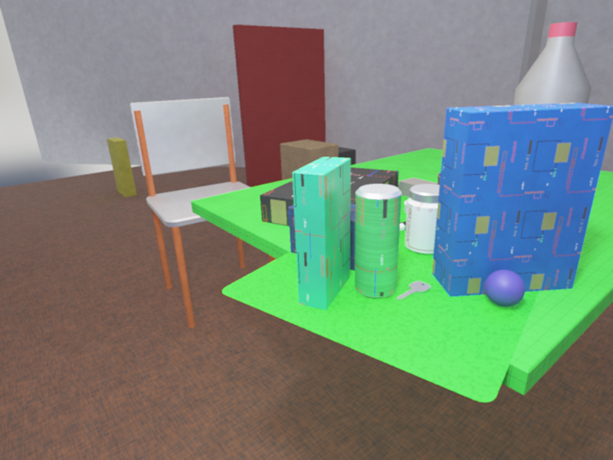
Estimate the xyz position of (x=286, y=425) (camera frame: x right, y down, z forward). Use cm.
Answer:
(-5.8, 55.8, 113.2)

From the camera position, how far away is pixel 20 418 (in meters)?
1.19

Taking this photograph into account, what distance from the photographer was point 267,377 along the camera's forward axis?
1317 millimetres

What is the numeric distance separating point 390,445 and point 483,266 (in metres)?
0.79

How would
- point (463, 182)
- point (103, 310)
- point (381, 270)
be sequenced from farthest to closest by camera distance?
1. point (103, 310)
2. point (381, 270)
3. point (463, 182)

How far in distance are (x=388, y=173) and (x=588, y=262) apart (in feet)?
1.35

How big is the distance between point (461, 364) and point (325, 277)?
0.541 ft

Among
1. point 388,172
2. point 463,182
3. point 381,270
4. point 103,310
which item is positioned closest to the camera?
point 463,182

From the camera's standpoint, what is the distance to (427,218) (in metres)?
0.58

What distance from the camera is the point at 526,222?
1.506 feet

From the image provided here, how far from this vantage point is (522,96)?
0.53 meters

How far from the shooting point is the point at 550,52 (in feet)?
1.68

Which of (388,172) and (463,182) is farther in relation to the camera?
(388,172)

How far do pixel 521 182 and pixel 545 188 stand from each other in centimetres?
3.0

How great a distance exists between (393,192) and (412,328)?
15.2 centimetres

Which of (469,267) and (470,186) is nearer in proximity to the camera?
(470,186)

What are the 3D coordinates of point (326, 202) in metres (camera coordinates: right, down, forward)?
(0.022, -0.030, 0.428)

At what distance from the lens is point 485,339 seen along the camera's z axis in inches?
16.16

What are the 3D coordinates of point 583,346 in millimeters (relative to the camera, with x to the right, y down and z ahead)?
(984, 412, 1411)

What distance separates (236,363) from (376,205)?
1.11m

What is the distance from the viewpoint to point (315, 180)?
1.370 feet

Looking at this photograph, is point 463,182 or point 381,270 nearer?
point 463,182

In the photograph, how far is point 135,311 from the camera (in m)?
1.72
